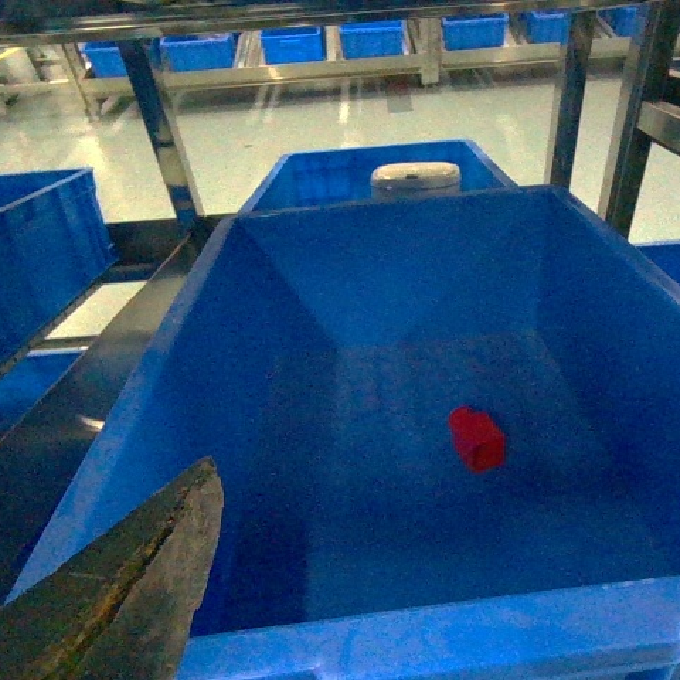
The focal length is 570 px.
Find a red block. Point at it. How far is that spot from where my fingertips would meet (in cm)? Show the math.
Where the fingertips would meet: pixel (456, 480), depth ≈ 10.1 cm
Red block: pixel (478, 439), depth ≈ 47.7 cm
Ahead = object depth − fingertip depth = 47.7 − 10.1 = 37.6 cm
Right of the fingertips ≈ 5.1 cm
Down from the fingertips ≈ 5.1 cm
Total distance = √(ahead² + right² + down²) = √(37.6² + 5.1² + 5.1²) = 38.3 cm
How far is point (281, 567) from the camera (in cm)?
42.1
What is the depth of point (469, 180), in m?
0.880
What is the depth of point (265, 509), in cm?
46.9
